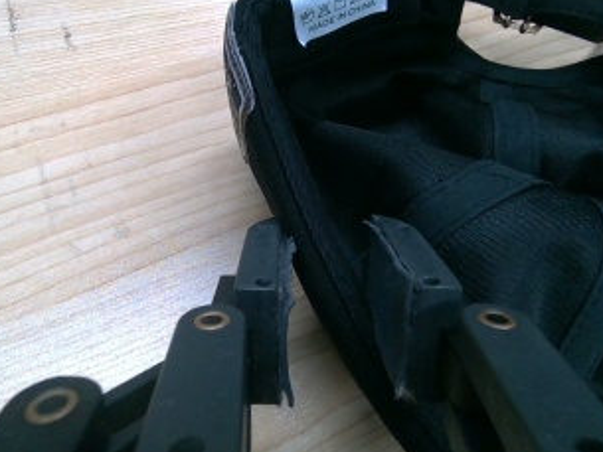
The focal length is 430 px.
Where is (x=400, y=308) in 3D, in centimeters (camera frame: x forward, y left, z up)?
(7.9, -1.8, -1.5)

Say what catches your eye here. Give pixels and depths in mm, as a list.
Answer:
- white label [339, 12]: 134 mm

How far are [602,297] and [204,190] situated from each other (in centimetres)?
11.9

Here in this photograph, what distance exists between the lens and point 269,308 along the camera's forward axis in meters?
0.075

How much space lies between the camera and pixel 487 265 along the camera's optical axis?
3.84 inches

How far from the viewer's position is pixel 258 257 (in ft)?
0.278

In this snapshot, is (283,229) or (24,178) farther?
(24,178)

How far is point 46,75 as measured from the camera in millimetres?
168

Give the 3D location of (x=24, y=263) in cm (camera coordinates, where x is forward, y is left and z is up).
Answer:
(13.2, 8.8, -1.2)

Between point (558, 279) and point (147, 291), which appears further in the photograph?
point (147, 291)

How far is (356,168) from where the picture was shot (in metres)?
0.131

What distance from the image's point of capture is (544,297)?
9.7 cm

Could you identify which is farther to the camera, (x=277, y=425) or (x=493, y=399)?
(x=277, y=425)

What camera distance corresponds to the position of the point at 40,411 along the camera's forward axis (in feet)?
0.175

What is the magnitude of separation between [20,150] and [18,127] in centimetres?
1.1

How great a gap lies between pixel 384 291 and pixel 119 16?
178mm

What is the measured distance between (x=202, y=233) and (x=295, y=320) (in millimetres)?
43

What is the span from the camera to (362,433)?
0.122 metres
